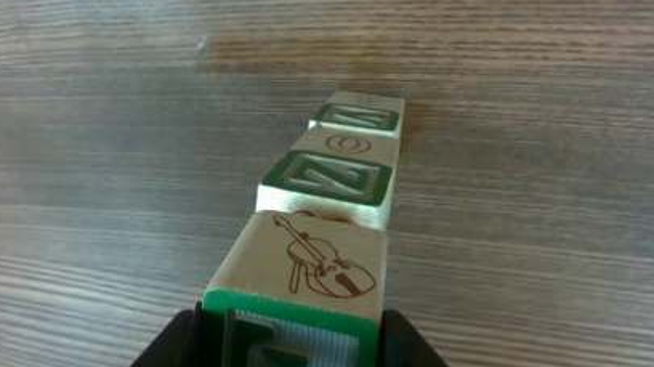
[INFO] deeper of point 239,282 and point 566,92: point 566,92
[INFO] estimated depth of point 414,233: 9.9 inches
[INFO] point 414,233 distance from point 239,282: 6.7 inches
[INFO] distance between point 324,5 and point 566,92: 4.2 inches
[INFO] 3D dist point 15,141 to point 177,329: 10.1 inches
